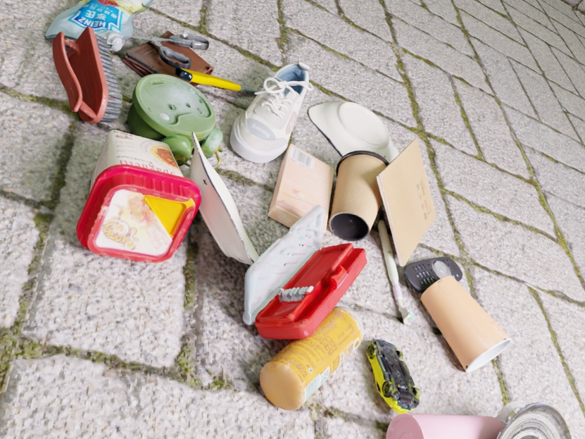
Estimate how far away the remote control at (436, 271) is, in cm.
99.8
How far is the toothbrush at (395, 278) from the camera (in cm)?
96.6
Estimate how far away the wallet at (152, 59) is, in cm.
99.6
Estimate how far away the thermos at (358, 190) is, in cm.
98.6
